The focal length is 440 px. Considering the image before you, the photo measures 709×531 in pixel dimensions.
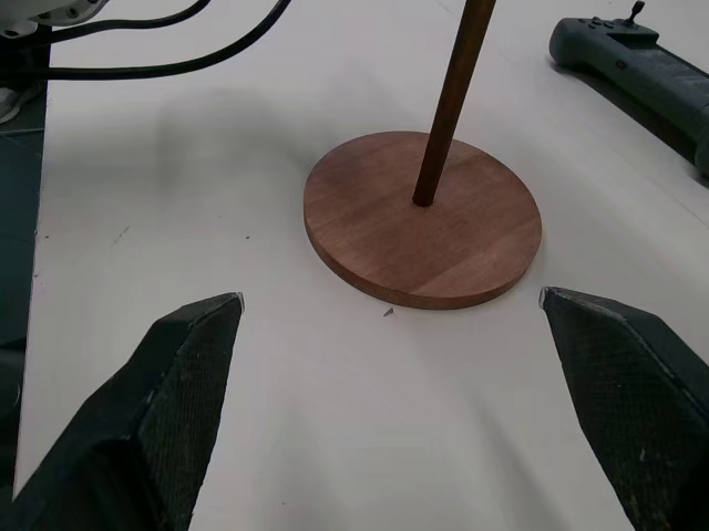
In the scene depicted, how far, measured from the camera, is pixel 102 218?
0.805 feet

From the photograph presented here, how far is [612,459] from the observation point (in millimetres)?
76

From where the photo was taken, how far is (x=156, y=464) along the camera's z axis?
0.197 feet

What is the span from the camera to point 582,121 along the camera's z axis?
0.35 meters

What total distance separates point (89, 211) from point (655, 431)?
27.3 cm

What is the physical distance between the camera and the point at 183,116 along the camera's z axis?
308 millimetres

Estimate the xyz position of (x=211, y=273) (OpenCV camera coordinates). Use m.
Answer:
(-0.072, 0.004, 0.227)

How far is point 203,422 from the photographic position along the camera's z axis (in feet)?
0.25

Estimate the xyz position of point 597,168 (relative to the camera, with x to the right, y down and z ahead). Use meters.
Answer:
(0.179, -0.070, 0.311)

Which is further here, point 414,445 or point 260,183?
point 260,183

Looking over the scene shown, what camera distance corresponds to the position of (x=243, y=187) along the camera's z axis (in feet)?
0.88

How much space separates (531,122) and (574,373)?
0.30 metres

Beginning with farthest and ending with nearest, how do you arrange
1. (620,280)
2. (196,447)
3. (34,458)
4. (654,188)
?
1. (654,188)
2. (620,280)
3. (34,458)
4. (196,447)

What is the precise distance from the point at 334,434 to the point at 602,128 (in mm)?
323

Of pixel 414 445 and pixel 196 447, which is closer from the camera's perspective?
pixel 196 447

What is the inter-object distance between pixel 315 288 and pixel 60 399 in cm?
12.2

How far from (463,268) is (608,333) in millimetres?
153

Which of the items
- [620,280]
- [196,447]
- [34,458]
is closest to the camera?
[196,447]

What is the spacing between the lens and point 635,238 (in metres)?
0.27

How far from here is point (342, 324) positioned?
21.4 centimetres

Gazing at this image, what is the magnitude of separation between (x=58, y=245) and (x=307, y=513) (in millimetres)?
189

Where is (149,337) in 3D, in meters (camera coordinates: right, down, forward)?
(-0.034, 0.012, 0.073)

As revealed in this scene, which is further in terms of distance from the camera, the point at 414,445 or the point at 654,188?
the point at 654,188
